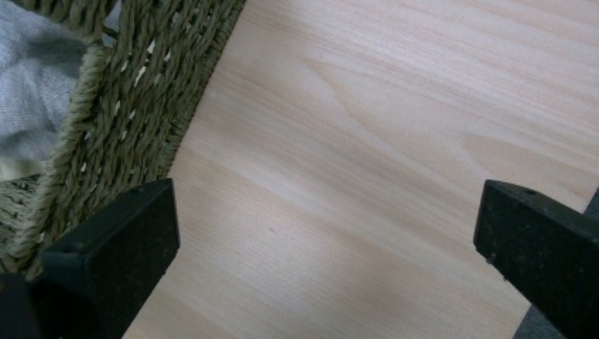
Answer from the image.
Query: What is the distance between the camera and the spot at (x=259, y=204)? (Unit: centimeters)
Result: About 16.4 cm.
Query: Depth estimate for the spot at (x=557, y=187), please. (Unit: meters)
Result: Looks like 0.136 m.
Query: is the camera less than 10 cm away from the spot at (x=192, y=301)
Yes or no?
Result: No.
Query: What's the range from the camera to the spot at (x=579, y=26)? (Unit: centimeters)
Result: Around 13.4 cm.
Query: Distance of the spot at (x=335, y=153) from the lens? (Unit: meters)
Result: 0.156 m or so.
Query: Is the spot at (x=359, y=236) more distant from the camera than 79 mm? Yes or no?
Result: Yes.
